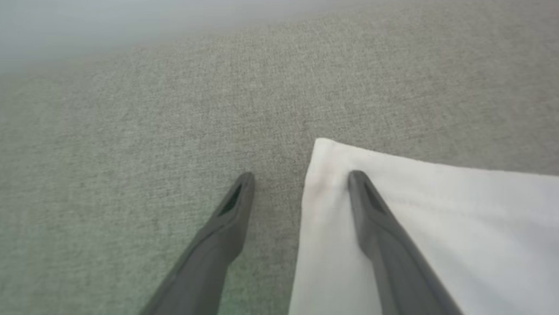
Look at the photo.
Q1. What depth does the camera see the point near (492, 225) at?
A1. 91 mm

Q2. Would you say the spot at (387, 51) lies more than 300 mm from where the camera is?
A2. No

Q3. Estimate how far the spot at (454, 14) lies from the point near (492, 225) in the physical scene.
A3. 126 mm

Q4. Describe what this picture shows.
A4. A piece of white cloth lies on a grey, fabric-like surface, with its corner near the middle of the view. Two dark gripper fingers reach in from the bottom, one over the cloth and one to the left of it. A pale, blurry area shows beyond the grey surface at the top left.

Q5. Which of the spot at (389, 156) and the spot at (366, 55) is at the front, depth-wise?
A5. The spot at (389, 156)

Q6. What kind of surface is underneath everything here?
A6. A grey, fabric-like surface

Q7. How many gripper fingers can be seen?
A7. Two gripper fingers can be seen.

